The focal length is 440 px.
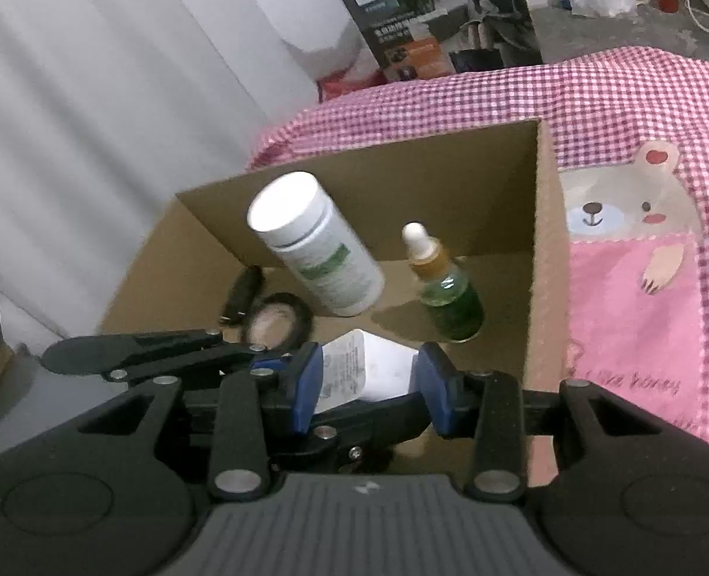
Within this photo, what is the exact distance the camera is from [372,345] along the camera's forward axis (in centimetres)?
17.0

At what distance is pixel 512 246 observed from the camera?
295 mm

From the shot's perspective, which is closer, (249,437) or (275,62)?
(249,437)

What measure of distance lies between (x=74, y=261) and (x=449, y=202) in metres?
1.14

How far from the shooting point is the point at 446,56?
103.4 centimetres

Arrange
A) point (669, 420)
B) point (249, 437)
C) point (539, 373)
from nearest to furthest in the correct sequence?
1. point (249, 437)
2. point (539, 373)
3. point (669, 420)

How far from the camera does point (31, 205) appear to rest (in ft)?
3.03

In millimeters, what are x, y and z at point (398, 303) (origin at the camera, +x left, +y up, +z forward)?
(-33, -12, 329)

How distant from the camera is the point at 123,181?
115.3cm

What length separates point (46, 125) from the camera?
916 millimetres

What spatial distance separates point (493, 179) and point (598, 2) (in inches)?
58.55

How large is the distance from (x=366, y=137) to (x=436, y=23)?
735 millimetres

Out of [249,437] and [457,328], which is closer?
[249,437]

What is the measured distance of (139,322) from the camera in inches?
13.14

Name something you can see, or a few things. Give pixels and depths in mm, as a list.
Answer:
- white charger plug [370,370]: 165 mm
- pink checked cloth [655,125]: 282 mm
- open cardboard box [547,242]: 177 mm
- green dropper bottle [447,290]: 249 mm
- white bottle [316,255]: 289 mm

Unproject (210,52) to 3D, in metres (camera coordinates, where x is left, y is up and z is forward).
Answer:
(0.507, 0.798, 1.298)

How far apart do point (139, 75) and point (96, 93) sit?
15.5 cm

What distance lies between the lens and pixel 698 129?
0.26m
